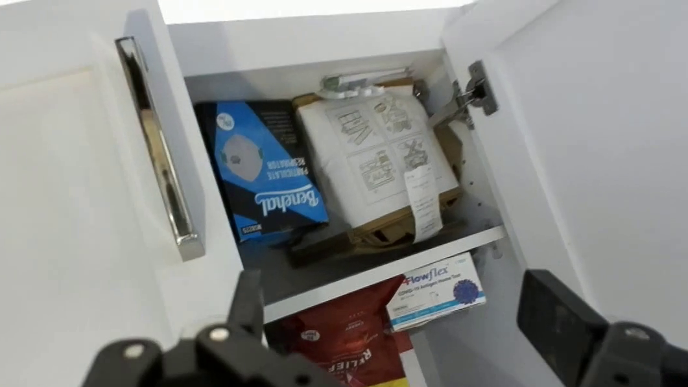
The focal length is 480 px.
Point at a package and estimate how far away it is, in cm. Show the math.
Pixel: (258, 150)
Edge pixels: (242, 101), (285, 238)
Span in the image = sqrt((285 - 242)^2 + (238 - 101)^2) = 144 px
Actual span ≈ 17.5 cm
Depth = focal length * actual span / span in the image = 480 * 17.5 / 144 = 58.3 cm
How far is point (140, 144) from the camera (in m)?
0.40
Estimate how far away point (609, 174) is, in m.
0.47
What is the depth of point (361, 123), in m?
0.62
